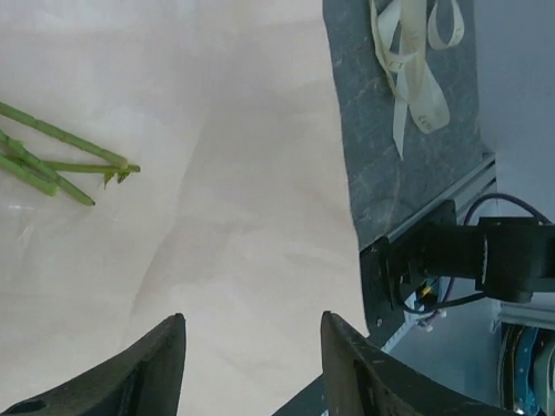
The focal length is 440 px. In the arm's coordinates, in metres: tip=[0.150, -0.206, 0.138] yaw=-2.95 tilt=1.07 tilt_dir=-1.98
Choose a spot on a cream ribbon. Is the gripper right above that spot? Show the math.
Cream ribbon: pixel (417, 91)
Going straight down, the gripper lands at: (89, 292)
Offset right in the image ≈ 0.371 m
Offset up in the image ≈ 0.191 m
Image right, in the arm's axes = (cos(yaw), sin(yaw)) = (cos(-2.95), sin(-2.95)) = (-0.982, -0.190)
Image up, in the arm's axes = (-sin(yaw), cos(yaw)) = (0.190, -0.982)
Move = offset right × image right + offset up × image up = 0.371 × (-0.982, -0.190) + 0.191 × (0.190, -0.982) = (-0.328, -0.258) m
Target = tip + move = (0.150, -0.206) + (-0.328, -0.258) = (-0.178, -0.464) m
Length of the move = √((-0.328)² + (-0.258)²) = 0.417 m
Lined up (within 0.02 m)? 0.417 ≥ 0.02, so no
